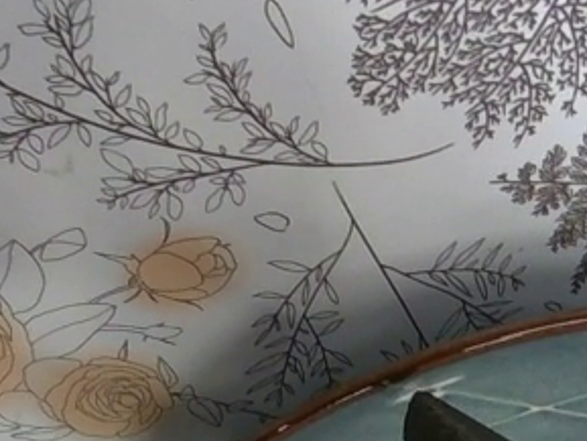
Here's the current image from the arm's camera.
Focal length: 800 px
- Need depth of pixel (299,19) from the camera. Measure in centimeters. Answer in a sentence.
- From the lens, pixel (299,19) is about 13.3 centimeters away.
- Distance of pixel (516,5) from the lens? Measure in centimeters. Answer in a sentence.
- The z-distance from the camera to pixel (516,5) is 14.1 centimeters.
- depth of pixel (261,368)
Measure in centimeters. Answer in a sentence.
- Looking through the camera, pixel (261,368) is about 17.9 centimeters away.
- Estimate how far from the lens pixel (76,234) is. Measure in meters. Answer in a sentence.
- Relative to the camera, pixel (76,234) sits at a depth of 0.147 meters.
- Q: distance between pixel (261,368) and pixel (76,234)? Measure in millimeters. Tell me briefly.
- Straight-line distance, pixel (261,368) to pixel (76,234): 55 millimeters.
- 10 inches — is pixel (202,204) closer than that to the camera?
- yes
